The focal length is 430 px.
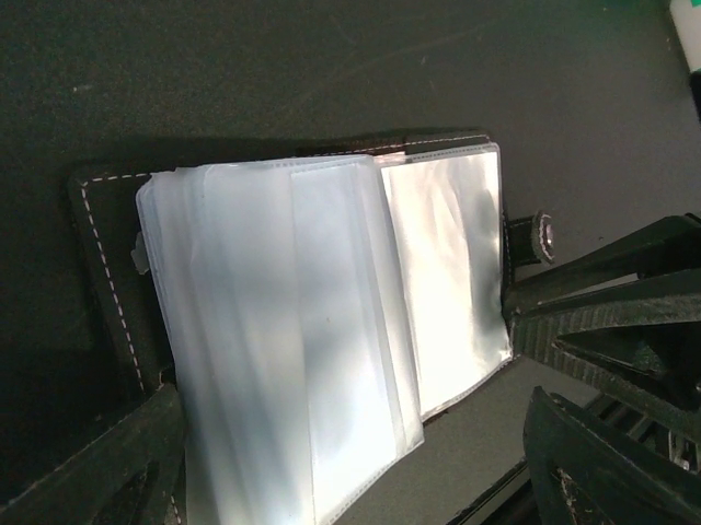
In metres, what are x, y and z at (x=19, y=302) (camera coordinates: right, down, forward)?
(-0.068, 0.007, 0.087)

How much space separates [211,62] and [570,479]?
0.407 feet

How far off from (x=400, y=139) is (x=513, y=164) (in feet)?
0.244

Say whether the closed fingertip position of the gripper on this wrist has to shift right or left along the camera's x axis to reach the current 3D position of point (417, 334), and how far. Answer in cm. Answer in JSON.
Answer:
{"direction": "right", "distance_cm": 2.2}

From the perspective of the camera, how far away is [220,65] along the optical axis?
4.42 inches

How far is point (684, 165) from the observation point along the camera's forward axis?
36.1cm

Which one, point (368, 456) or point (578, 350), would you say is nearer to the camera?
point (368, 456)

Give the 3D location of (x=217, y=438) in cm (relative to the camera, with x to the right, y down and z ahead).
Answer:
(-3.1, 4.0, 9.9)

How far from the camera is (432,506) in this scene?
165 mm

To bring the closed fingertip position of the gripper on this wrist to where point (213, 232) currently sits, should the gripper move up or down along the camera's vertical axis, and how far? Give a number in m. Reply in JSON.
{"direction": "up", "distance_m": 0.040}

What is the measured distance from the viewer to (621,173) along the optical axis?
10.94 inches

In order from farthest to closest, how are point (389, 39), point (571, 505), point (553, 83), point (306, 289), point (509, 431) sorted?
1. point (553, 83)
2. point (509, 431)
3. point (389, 39)
4. point (306, 289)
5. point (571, 505)

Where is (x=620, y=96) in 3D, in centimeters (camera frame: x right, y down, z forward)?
(17.4, -11.0, 27.5)

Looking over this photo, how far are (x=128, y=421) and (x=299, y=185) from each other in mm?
64

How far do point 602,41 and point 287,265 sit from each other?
0.266 m

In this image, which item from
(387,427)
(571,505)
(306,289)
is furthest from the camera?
(387,427)

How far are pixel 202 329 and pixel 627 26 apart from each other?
0.332 meters

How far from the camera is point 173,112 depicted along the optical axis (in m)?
0.105

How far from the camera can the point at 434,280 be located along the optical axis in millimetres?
153

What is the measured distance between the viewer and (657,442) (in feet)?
1.034

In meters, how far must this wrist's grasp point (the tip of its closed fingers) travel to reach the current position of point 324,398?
0.018

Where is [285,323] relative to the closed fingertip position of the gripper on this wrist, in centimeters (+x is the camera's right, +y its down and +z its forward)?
(-1.7, -1.9, 0.8)

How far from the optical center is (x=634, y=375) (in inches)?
6.24

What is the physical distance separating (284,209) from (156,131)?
3.6cm

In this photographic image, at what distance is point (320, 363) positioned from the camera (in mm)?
112

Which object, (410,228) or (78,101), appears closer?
(78,101)

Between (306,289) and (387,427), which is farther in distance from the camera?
(387,427)
